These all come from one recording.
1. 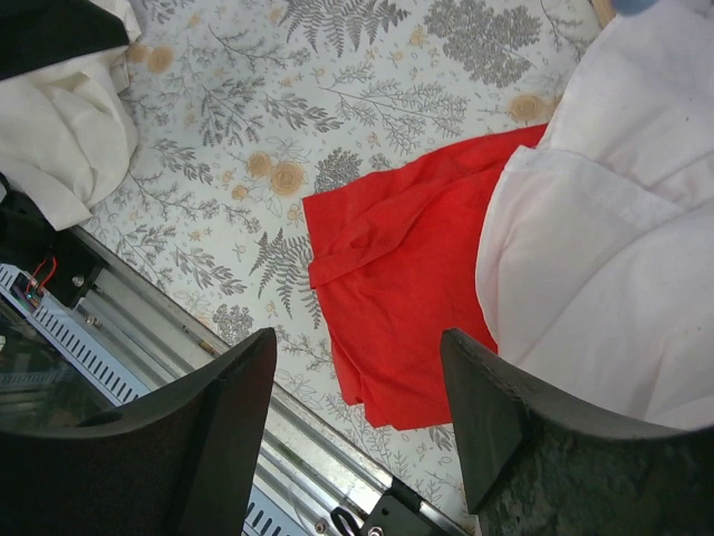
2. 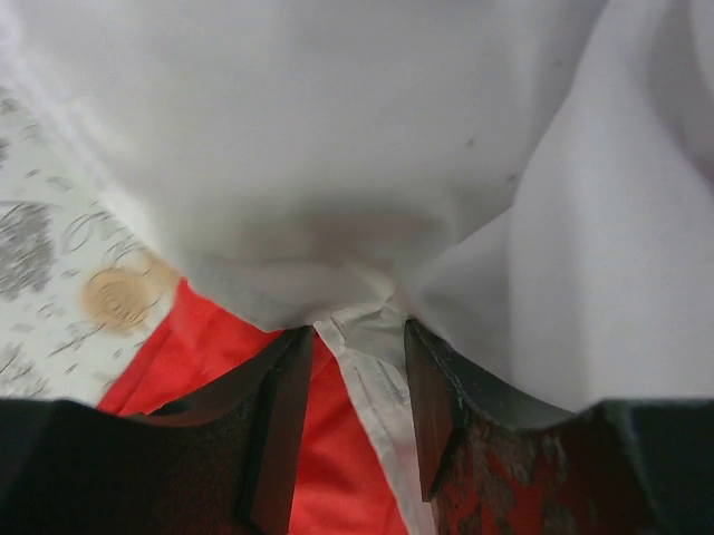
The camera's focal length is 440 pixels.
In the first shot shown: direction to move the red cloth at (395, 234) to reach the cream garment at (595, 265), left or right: right
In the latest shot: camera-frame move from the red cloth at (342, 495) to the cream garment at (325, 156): 0.2 inches left, 5.2 inches up and 0.8 inches back
